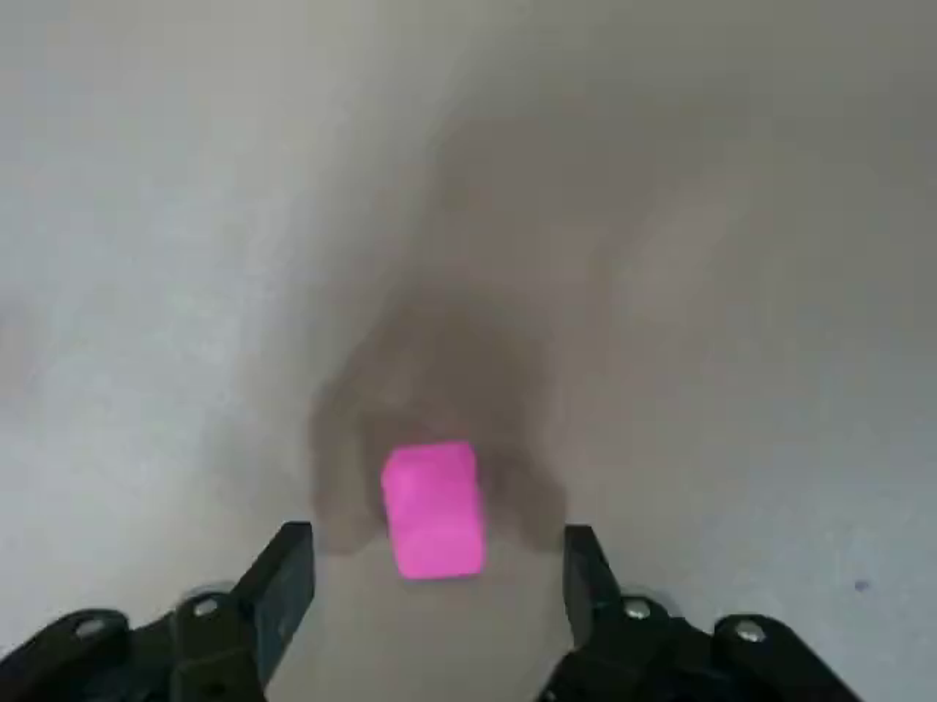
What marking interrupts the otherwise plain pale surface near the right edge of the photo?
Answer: A small dark spot
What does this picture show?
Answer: A small bright pink block sits on a plain pale surface between the two open black fingers of a gripper, with soft shadows around it.
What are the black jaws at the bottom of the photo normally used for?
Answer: They are used for gripping and picking up objects.
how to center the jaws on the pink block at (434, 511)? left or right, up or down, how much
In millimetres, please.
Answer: Needs 1 millimetre left and 14 millimetres up to point at the pink block at (434, 511).
